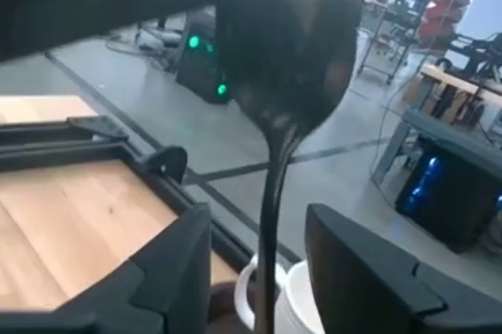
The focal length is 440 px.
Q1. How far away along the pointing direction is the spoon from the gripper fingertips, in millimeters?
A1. 15 mm

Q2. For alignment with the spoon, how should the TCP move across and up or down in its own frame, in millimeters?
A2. Right by 6 mm, up by 48 mm

